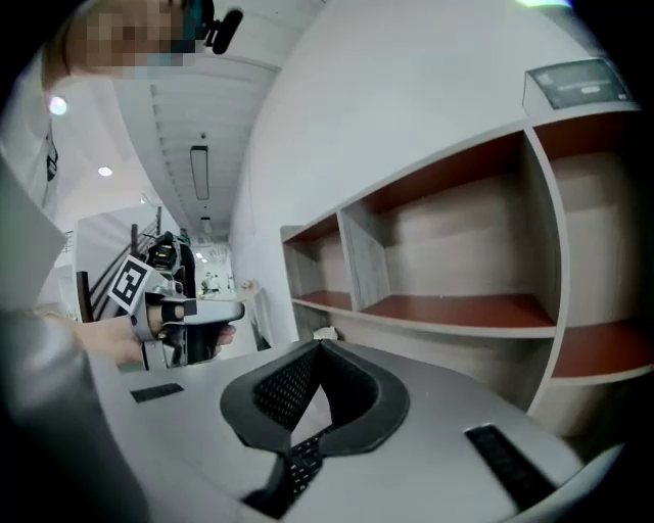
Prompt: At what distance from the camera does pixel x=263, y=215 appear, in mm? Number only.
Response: 1147

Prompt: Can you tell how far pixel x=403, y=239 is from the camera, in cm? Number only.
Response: 33

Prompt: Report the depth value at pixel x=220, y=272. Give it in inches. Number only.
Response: 181

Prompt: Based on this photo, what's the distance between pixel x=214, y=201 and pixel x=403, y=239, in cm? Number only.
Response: 365

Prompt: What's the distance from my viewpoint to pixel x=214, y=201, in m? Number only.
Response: 2.73

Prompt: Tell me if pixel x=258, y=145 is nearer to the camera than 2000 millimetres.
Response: Yes.

